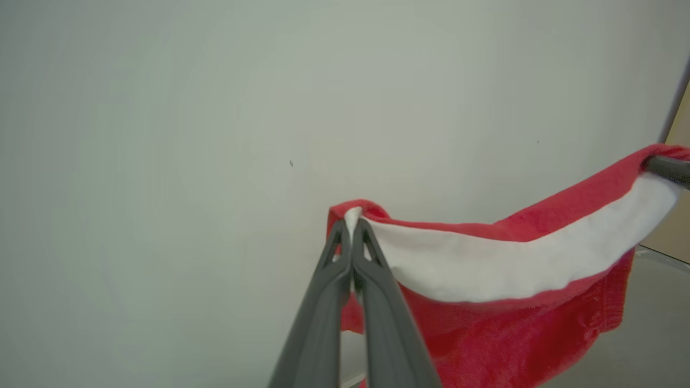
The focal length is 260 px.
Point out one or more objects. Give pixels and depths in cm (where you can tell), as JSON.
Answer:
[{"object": "red garment", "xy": [539, 334]}, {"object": "plain pale wall", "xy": [162, 135], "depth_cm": 32.0}]

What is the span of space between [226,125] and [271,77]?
8.3 centimetres

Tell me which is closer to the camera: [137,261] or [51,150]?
[51,150]

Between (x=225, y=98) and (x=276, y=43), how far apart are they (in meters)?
0.095

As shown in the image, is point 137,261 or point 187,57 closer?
point 187,57

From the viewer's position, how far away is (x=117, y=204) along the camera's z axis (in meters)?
0.317

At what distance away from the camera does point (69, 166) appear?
0.294 meters

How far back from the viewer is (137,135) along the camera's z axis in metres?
0.311

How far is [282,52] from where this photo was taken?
1.095ft

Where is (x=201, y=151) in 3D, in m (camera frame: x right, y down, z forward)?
(-0.185, -0.069, 0.336)

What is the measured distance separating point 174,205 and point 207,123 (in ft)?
0.383

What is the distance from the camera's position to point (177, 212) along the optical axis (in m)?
0.348

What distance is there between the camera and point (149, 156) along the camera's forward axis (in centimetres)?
32.0

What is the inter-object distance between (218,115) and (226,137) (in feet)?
0.094

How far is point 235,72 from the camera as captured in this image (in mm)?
327

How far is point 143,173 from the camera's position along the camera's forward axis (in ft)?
1.052

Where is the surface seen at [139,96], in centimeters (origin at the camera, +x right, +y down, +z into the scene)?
(-24.2, -12.8, 30.3)

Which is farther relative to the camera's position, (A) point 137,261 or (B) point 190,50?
(A) point 137,261
